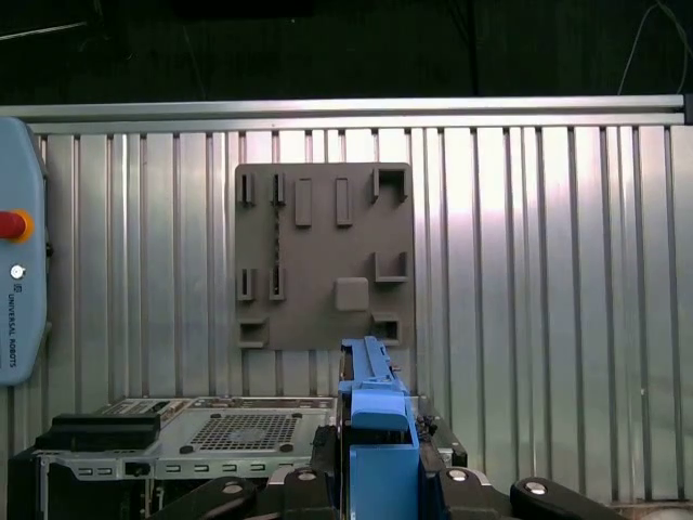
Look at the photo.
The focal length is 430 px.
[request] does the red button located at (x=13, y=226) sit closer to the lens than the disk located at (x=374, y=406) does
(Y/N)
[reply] N
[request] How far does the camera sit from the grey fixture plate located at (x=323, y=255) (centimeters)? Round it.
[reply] 50cm
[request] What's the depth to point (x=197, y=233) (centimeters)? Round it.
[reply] 50cm
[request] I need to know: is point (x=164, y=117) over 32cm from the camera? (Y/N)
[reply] Y
